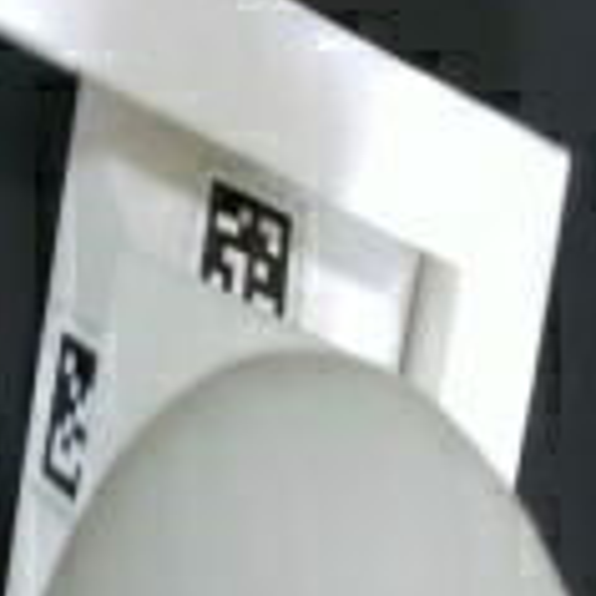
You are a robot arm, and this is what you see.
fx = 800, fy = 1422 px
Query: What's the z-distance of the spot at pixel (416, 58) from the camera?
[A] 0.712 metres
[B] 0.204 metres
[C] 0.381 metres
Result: B
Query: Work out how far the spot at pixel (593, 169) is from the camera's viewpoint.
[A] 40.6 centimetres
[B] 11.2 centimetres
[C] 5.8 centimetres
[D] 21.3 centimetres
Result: D
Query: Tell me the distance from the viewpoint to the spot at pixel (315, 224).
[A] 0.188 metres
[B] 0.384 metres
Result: A
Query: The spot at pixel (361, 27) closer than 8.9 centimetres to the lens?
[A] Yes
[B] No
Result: B
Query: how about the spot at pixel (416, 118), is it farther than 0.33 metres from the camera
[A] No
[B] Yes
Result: A
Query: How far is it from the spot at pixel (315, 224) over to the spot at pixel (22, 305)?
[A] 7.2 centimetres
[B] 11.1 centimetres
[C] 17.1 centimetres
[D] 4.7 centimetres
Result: A
